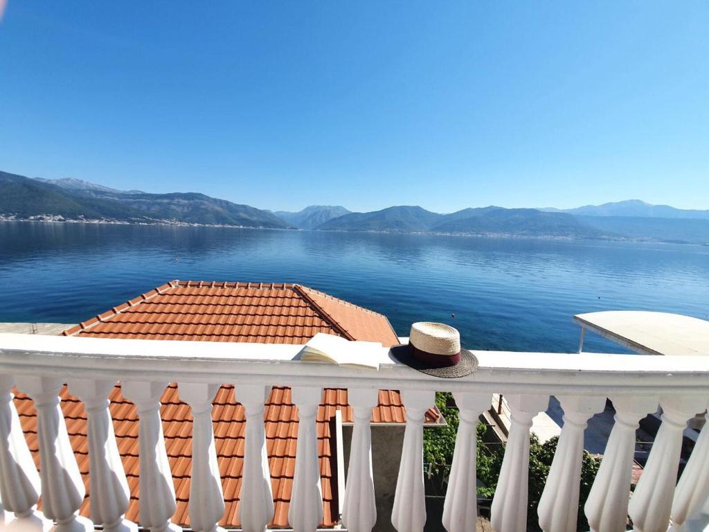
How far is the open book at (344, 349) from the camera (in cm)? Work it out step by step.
Endpoints: (303, 345), (382, 356)
Real span ≈ 33.9 cm
Apparent span = √((382 − 303)² + (356 − 345)²) = 80 px
Focal length ≈ 300 px
Depth = focal length × real span / apparent span = 300 × 33.9 / 80 = 127.1 cm
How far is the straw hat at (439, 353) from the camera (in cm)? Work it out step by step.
Endpoints: (393, 346), (473, 373)
Real span ≈ 36.3 cm
Apparent span = √((473 − 393)² + (373 − 346)²) = 84 px
Depth = focal length × real span / apparent span = 300 × 36.3 / 84 = 129.6 cm
